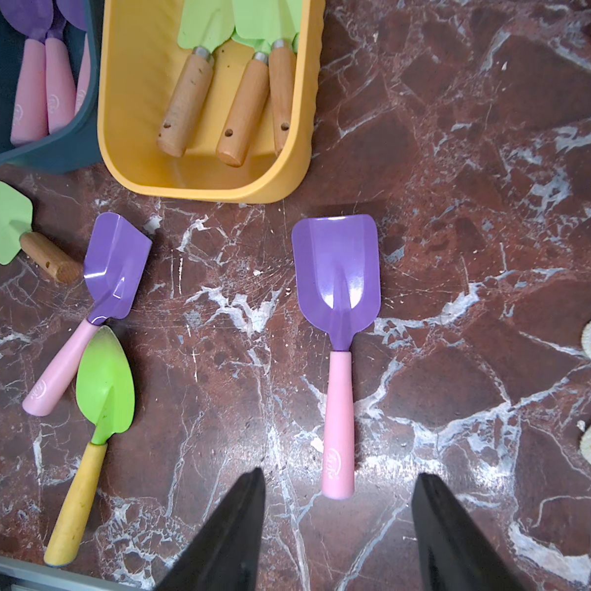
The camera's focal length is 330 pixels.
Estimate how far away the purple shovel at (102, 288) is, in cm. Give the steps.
Real span ≈ 18.0 cm
Edge pixels: (59, 398), (129, 223)
Span in pixels = √((129 - 59)² + (398 - 223)²) = 188 px
Distance from the camera = focal length × real span / span in pixels = 330 × 18.0 / 188 = 31.6 cm
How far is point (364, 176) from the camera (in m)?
0.275
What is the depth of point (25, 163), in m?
0.296
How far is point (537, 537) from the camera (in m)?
0.246
